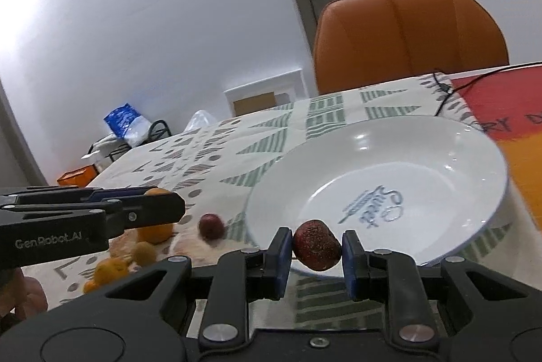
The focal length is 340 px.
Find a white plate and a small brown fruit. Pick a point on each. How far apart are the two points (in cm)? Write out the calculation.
White plate: at (418, 184), depth ~ 27.5 cm
Small brown fruit: at (315, 245), depth ~ 12.4 cm
Gap in the image plane ~ 8.5 cm
Depth gap = 27.5 - 12.4 = 15.1 cm
Total distance = sqrt(gap in the image plane**2 + depth gap**2) = sqrt(8.5**2 + 15.1**2) = 17.3 cm
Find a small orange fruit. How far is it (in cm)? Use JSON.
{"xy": [153, 235], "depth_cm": 30.2}
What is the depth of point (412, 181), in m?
0.280
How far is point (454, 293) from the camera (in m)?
0.073
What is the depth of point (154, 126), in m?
1.857
